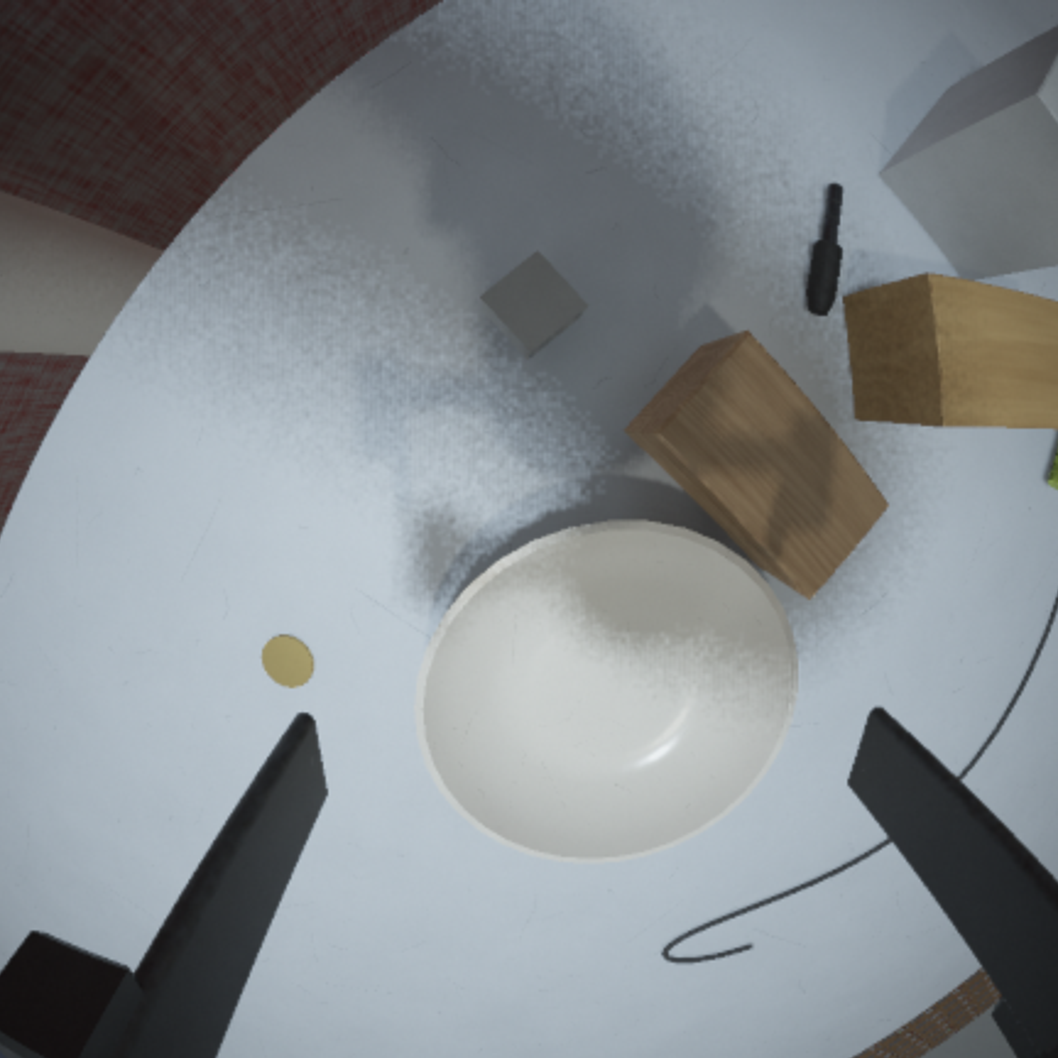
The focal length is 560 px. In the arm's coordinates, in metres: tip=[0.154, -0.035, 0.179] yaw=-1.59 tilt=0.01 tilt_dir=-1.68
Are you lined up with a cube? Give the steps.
Cube: at (532, 304)
Spot straight below the gripper: (560, 589)
Error right in the picture ≈ -0.011 m
Error up in the picture ≈ 0.096 m
Picture right, in the arm's axes = (cos(yaw), sin(yaw)) = (cos(-1.59), sin(-1.59)) = (-0.019, -1.000)
Picture up, in the arm's axes = (-sin(yaw), cos(yaw)) = (1.000, -0.019)
Move = error right × picture right + error up × picture up = -0.011 × (-0.019, -1.000) + 0.096 × (1.000, -0.019) = (0.096, 0.009) m
Goal = tip + move = (0.154, -0.035) + (0.096, 0.009) = (0.250, -0.026) m
Distance to move = √(0.096² + 0.009²) = 0.096 m
Lined up (within 0.02 m)? 0.096 ≥ 0.02, so no
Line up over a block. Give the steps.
Block: at (760, 461)
Spot straight below the gripper: (560, 589)
Error right in the picture ≈ 0.055 m
Error up in the picture ≈ 0.051 m
Picture right, in the arm's axes = (cos(yaw), sin(yaw)) = (cos(-1.59), sin(-1.59)) = (-0.019, -1.000)
Picture up, in the arm's axes = (-sin(yaw), cos(yaw)) = (1.000, -0.019)
Move = error right × picture right + error up × picture up = 0.055 × (-0.019, -1.000) + 0.051 × (1.000, -0.019) = (0.050, -0.056) m
Goal = tip + move = (0.154, -0.035) + (0.050, -0.056) = (0.204, -0.091) m
Distance to move = √(0.050² + (-0.056)²) = 0.075 m
Lined up before the move (within 0.02 m)? 0.075 ≥ 0.02, so no
